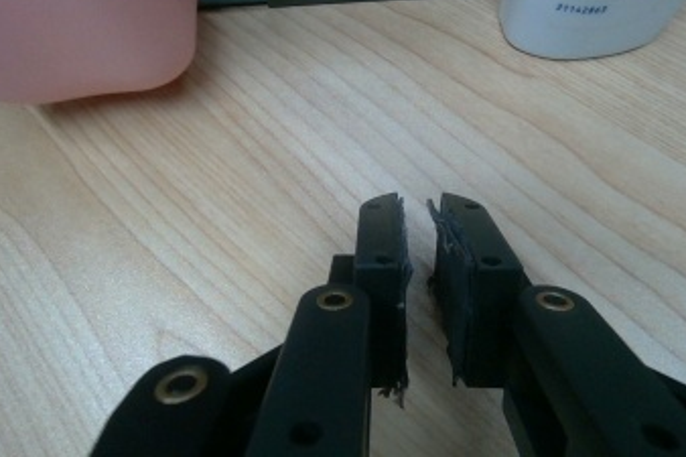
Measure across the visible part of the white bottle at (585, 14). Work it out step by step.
True size ≈ 5.1 cm
Edges: (500, 14), (672, 14)
Apparent size = 672 − 500 = 172 px
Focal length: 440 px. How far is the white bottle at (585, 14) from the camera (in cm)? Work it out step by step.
Depth = focal length × true size ÷ apparent size = 440 × 5.1 ÷ 172 = 13.0 cm
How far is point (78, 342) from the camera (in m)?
0.109
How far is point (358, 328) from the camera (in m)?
0.065
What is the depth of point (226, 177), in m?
0.129
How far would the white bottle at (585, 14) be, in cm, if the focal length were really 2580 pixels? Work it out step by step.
Depth = focal length × true size ÷ apparent size = 2580 × 5.1 ÷ 172 = 76.5 cm
